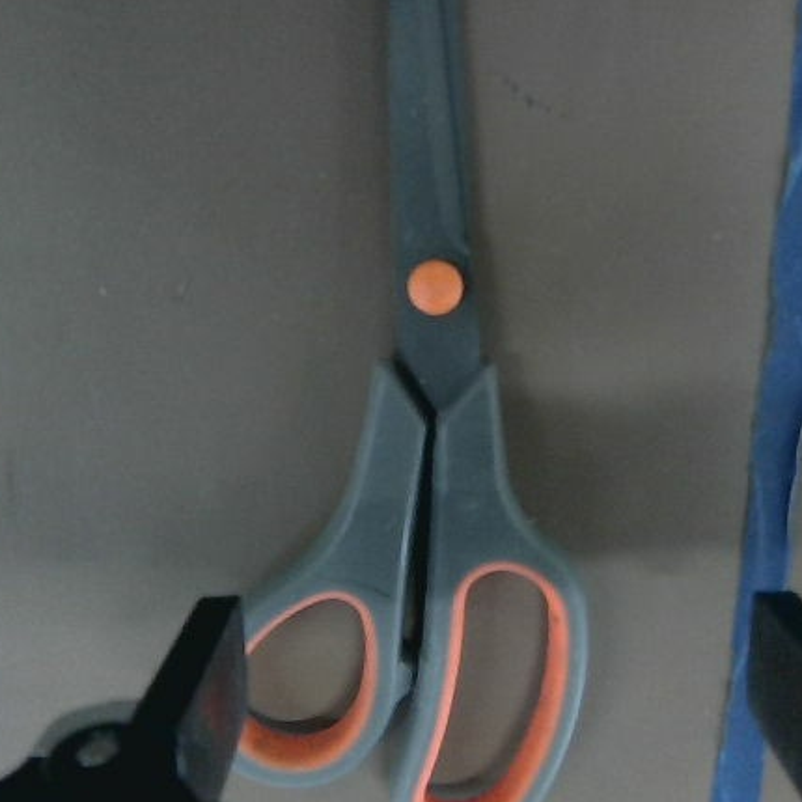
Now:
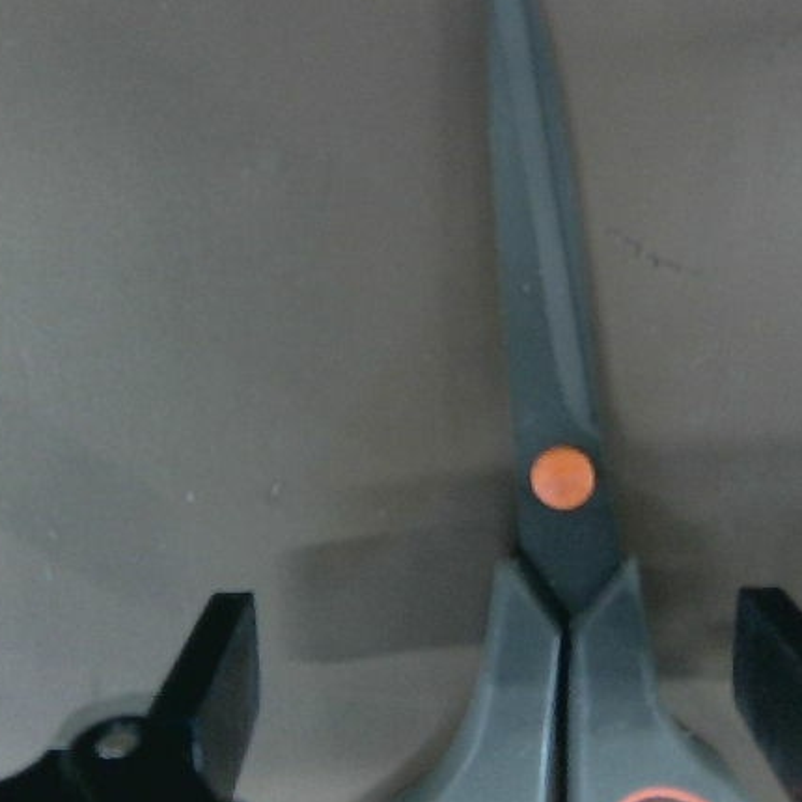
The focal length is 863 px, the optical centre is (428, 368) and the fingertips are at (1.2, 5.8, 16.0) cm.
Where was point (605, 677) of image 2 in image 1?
[462, 465]
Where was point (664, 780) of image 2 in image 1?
[507, 556]
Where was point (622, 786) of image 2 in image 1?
[471, 559]
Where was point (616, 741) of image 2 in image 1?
[468, 520]
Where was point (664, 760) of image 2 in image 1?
[508, 538]
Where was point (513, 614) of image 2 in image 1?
[387, 409]
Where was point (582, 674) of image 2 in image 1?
[443, 461]
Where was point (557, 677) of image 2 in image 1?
[422, 463]
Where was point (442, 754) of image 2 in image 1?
[321, 531]
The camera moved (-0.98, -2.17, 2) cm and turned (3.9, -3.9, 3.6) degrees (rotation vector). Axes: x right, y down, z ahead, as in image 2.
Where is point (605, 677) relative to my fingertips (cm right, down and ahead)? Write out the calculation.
Match in image 1: (462, 465)
Lens distortion: small
With the camera's turn undone = (462, 465) rotated by (-3.9, 3.9, -3.6) degrees = (530, 521)
Disparity in y = 521 - 677 = -156 px
Pixels from centre = 521 - 368 = 153 px
Depth = (focal length × move down - pixels from centre × move ahead) / disparity = (863 × (-2.17) - 153 × 2) / (-156) = (-1872.71 - 306) / (-156) = -2178.71 / (-156) = 14.0 cm
Right of the camera = (x - centre x) × depth / focal length = (605 - 428) × 14.0 / 863 = 2.9 cm
Down from the camera = (y - centre y) × depth / focal length = (677 - 368) × 14.0 / 863 = 5.0 cm
Offset = (right, down, depth) - fingertips = (2.9, 5.0, 14.0) - (1.2, 5.8, 16.0) = (1.7, -0.8, -2.0) cm
Between the fingers? maybe
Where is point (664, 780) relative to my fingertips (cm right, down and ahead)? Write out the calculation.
Match in image 1: (507, 556)
Lens distortion: small
With the camera's turn undone = (507, 556) rotated by (-3.9, 3.9, -3.6) degrees = (582, 613)
Disparity in y = 613 - 780 = -167 px
Pixels from centre = 613 - 368 = 245 px
Depth = (focal length × move down - pixels from centre × move ahead) / disparity = (863 × (-2.17) - 245 × 2) / (-167) = (-1872.71 - 490) / (-167) = -2362.71 / (-167) = 14.1 cm
Right of the camera = (x - centre x) × depth / focal length = (664 - 428) × 14.1 / 863 = 3.9 cm
Down from the camera = (y - centre y) × depth / focal length = (780 - 368) × 14.1 / 863 = 6.7 cm
Offset = (right, down, depth) - fingertips = (3.9, 6.7, 14.1) - (1.2, 5.8, 16.0) = (2.7, 0.9, -1.9) cm
Between the fingers? maybe
